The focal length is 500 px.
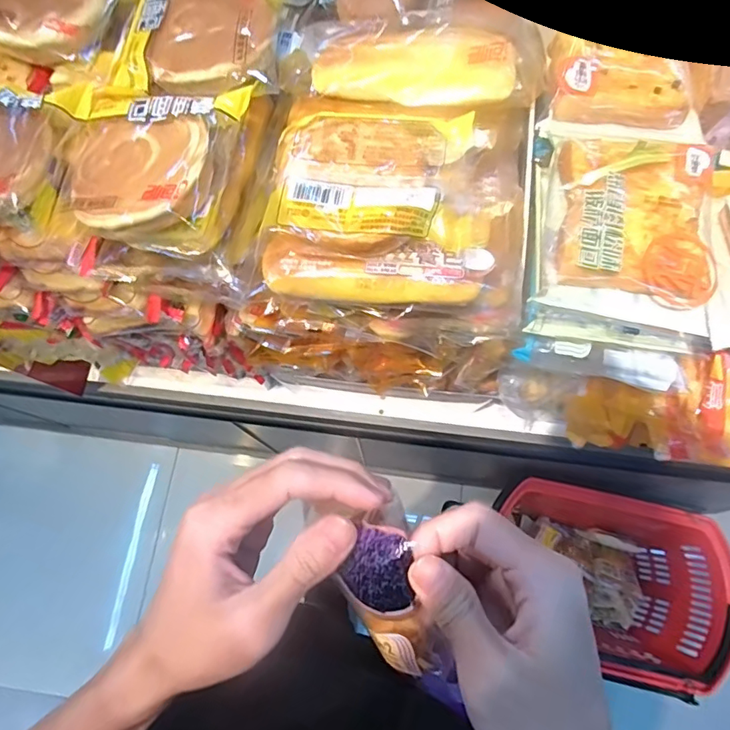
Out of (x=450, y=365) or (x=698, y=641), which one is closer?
(x=450, y=365)

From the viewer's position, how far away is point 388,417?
73.2 centimetres

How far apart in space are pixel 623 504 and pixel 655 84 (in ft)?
3.027

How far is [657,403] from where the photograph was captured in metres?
0.402

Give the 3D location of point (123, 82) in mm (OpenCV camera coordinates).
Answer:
(-176, -206, 366)

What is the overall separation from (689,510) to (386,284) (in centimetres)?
94.9

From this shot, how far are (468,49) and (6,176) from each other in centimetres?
33.1

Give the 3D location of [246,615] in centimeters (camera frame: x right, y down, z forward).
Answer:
(-5.2, 11.0, 22.1)

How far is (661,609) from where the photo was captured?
1.097m

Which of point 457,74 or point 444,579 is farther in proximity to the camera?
point 457,74

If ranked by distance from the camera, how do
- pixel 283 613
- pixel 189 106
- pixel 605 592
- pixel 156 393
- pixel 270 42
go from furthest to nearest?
pixel 605 592, pixel 156 393, pixel 270 42, pixel 189 106, pixel 283 613

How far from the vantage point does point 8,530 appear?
1535mm

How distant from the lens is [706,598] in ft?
3.316

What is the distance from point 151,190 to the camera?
31.7 centimetres

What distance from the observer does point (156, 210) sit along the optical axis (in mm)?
323

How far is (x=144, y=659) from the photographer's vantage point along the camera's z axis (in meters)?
0.242

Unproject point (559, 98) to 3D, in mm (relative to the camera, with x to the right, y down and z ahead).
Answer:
(131, -179, 338)

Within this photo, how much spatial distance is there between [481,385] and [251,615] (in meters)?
0.419

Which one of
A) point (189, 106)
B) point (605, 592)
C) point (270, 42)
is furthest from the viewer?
point (605, 592)

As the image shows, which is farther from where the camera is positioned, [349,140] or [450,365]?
[450,365]

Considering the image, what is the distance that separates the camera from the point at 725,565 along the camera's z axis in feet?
3.085

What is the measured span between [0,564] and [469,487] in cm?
143.5

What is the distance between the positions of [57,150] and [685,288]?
429 mm
